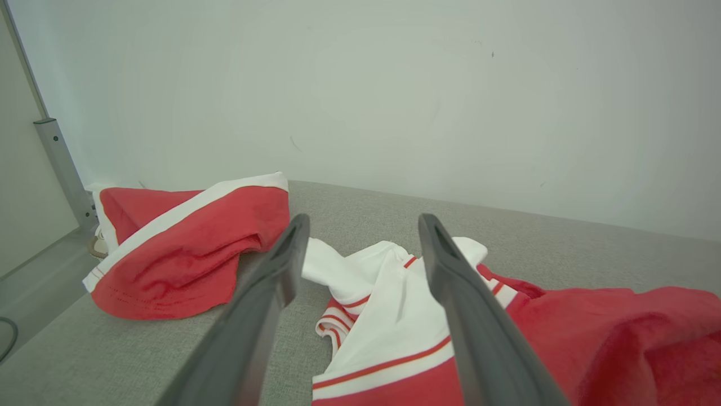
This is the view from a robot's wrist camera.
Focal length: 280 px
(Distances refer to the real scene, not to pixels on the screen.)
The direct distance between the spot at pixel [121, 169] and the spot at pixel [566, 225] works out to 100.7 cm.
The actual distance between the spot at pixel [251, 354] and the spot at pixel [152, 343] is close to 21.3 cm.
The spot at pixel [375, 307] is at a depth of 20.3 cm.
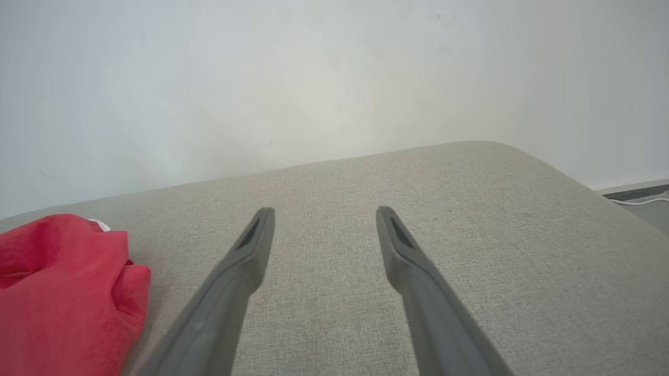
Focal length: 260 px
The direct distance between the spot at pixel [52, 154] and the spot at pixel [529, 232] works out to 89.4 cm.
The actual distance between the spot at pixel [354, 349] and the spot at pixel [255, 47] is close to 50.9 cm.
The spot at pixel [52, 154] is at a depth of 54.9 cm.
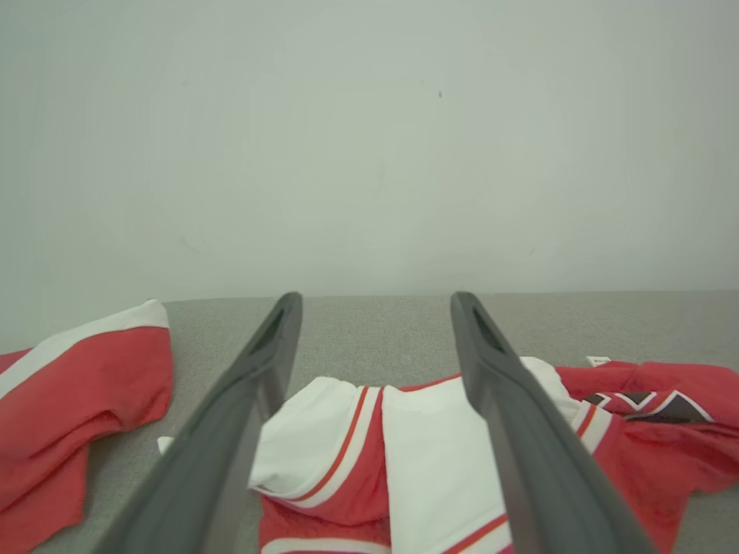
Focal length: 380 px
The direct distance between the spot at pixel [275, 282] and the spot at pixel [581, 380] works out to 47.2 cm.
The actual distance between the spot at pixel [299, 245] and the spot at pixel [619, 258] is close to 52.7 cm.
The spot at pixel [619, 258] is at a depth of 61.8 cm.
